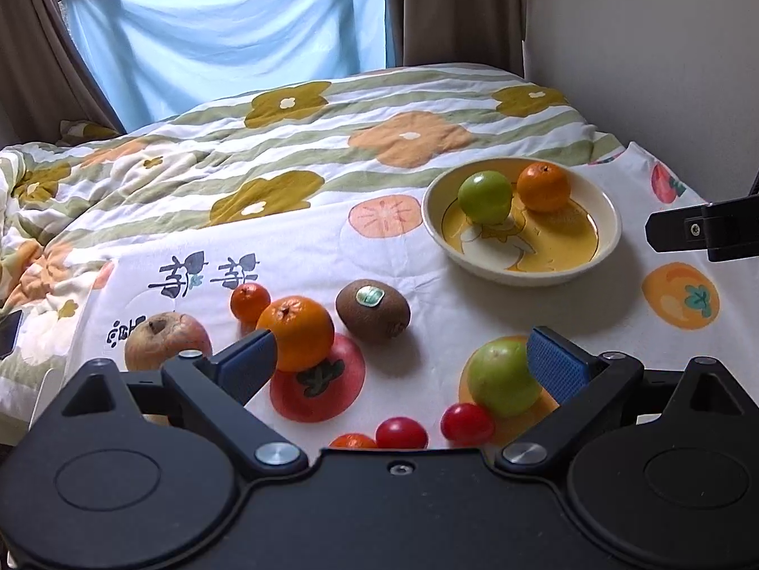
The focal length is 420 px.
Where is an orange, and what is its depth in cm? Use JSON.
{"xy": [544, 187], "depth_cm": 41.4}
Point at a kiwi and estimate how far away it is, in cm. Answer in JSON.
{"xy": [373, 310], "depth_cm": 31.3}
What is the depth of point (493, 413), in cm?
25.8
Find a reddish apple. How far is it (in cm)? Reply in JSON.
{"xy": [167, 343], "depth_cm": 26.2}
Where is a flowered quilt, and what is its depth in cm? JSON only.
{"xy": [297, 140], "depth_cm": 103.7}
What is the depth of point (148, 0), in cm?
122.6
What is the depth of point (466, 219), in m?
0.438
